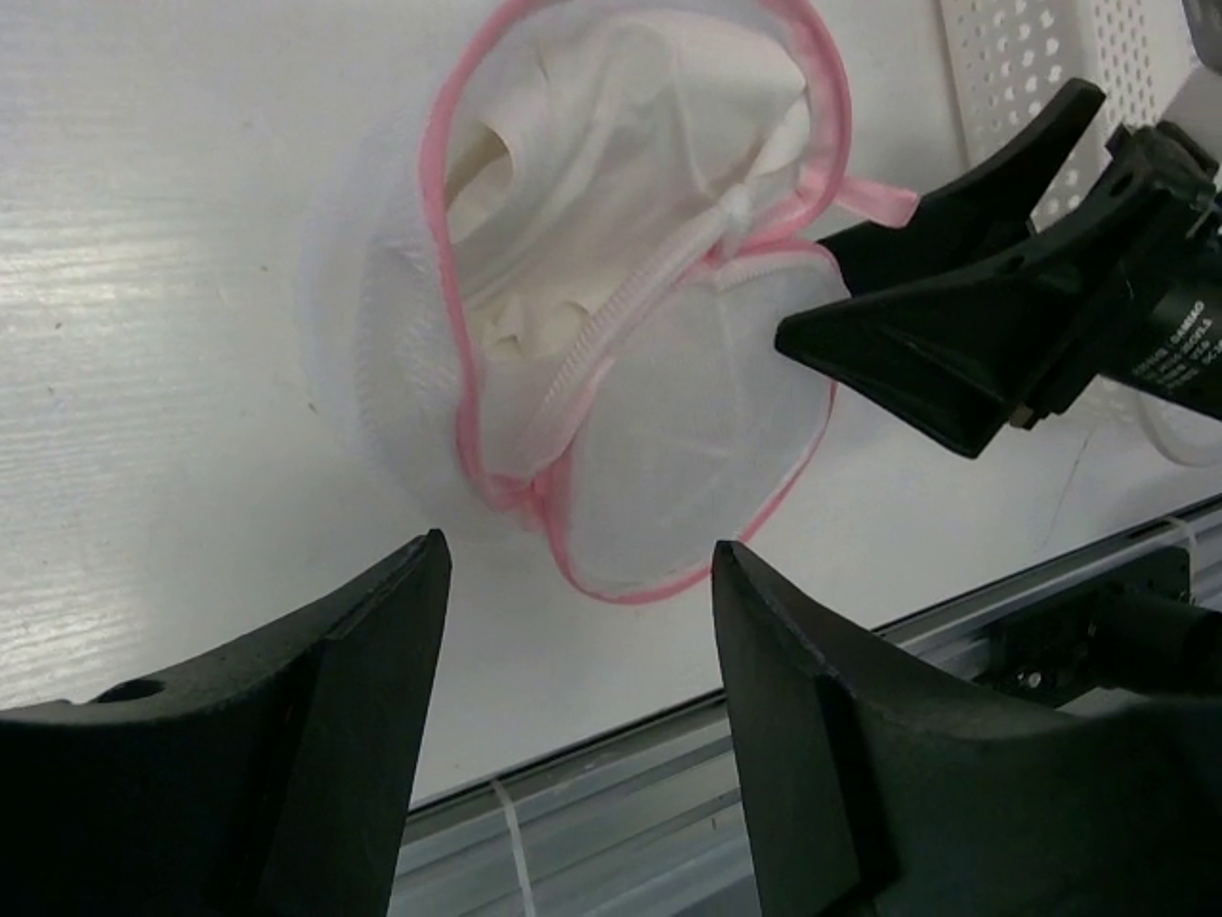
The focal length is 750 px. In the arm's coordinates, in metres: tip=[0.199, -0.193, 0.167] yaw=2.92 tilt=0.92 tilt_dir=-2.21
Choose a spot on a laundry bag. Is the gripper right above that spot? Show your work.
Laundry bag: pixel (558, 258)
Where the gripper would land: (403, 484)
Gap right in the image ≈ 0.037 m
Gap up in the image ≈ 0.078 m
Image right, in the arm's axes = (cos(yaw), sin(yaw)) = (cos(2.92), sin(2.92)) = (-0.976, 0.220)
Image up, in the arm's axes = (-sin(yaw), cos(yaw)) = (-0.220, -0.976)
Move = gap right · image right + gap up · image up = 0.037 · (-0.976, 0.220) + 0.078 · (-0.220, -0.976) = (-0.053, -0.068) m
New position = tip + move = (0.199, -0.193) + (-0.053, -0.068) = (0.146, -0.261) m
Distance to move = √((-0.053)² + (-0.068)²) = 0.086 m
Lined up (within 0.02 m)? 0.086 ≥ 0.02, so no
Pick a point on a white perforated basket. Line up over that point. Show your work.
White perforated basket: pixel (1016, 48)
Where the gripper would land: (403, 484)
Gap right in the image ≈ 0.271 m
Gap up in the image ≈ 0.199 m
Image right, in the arm's axes = (cos(yaw), sin(yaw)) = (cos(2.92), sin(2.92)) = (-0.976, 0.220)
Image up, in the arm's axes = (-sin(yaw), cos(yaw)) = (-0.220, -0.976)
Move = gap right · image right + gap up · image up = 0.271 · (-0.976, 0.220) + 0.199 · (-0.220, -0.976) = (-0.308, -0.135) m
New position = tip + move = (0.199, -0.193) + (-0.308, -0.135) = (-0.109, -0.328) m
Distance to move = √((-0.308)² + (-0.135)²) = 0.336 m
Lined up before moving (within 0.02 m)? 0.336 ≥ 0.02, so no
